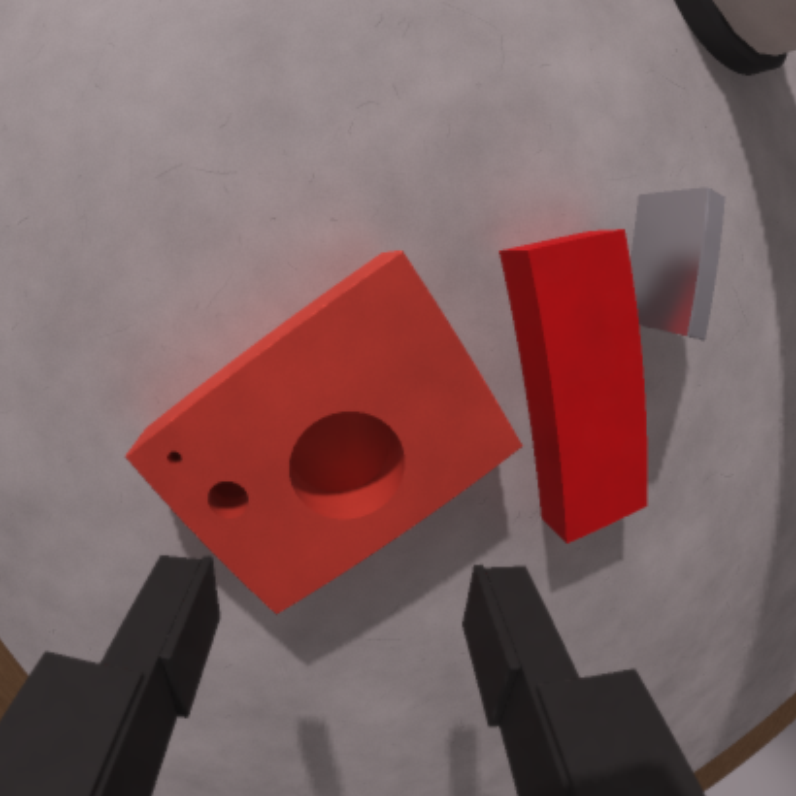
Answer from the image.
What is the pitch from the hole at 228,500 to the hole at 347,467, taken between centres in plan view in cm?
Roughly 4.1 centimetres
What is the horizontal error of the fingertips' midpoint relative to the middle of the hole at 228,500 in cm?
Roughly 3.1 centimetres
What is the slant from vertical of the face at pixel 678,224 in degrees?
Roughly 0 degrees
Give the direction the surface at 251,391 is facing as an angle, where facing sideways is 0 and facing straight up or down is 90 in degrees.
Roughly 90 degrees
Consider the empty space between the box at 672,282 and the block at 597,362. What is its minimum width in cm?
Roughly 0.8 centimetres
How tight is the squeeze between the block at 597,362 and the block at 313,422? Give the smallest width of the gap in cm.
Roughly 1.8 centimetres
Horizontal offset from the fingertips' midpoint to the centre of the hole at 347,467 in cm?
Roughly 1.4 centimetres
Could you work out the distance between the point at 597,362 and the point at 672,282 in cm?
Roughly 4.5 centimetres
